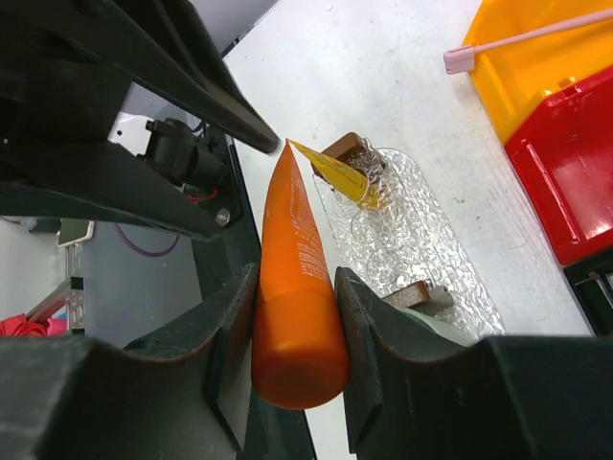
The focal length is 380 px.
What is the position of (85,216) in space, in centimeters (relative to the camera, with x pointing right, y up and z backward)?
(-8.9, 0.5, -15.2)

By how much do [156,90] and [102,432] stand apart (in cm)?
11.8

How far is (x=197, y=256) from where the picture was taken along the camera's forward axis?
0.63m

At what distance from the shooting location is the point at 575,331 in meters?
0.31

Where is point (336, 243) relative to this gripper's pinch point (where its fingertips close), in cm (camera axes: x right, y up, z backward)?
(4.3, 0.0, -32.5)

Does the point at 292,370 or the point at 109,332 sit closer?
the point at 292,370

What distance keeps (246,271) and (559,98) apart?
28.9 cm

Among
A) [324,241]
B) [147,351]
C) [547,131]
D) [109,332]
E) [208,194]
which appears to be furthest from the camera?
[109,332]

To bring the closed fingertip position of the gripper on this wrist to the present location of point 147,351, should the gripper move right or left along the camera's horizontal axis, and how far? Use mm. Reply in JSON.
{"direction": "left", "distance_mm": 25}

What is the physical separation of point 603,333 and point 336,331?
0.28 m

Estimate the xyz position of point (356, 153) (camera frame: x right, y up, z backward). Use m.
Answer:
(0.055, 0.079, -0.398)

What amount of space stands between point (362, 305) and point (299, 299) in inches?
0.80

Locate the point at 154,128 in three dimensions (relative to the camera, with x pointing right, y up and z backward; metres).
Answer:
(-0.198, 0.132, -0.497)

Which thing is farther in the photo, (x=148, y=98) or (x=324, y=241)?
(x=148, y=98)

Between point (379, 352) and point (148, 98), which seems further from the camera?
point (148, 98)

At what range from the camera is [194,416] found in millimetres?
63

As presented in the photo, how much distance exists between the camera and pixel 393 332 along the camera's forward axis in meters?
0.08

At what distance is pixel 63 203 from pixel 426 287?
271 mm

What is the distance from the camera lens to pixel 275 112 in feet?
1.95

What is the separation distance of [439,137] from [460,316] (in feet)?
0.64

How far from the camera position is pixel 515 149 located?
1.095 feet

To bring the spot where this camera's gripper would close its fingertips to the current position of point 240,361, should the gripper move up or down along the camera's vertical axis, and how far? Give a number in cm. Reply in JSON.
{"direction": "down", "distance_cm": 1.8}

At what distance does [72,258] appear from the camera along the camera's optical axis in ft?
3.01

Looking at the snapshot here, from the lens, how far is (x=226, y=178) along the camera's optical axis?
0.61m

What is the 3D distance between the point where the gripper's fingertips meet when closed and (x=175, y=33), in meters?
0.11

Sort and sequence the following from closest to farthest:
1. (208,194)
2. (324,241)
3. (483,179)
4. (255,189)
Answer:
(483,179)
(324,241)
(255,189)
(208,194)

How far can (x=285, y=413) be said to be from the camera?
0.47 meters
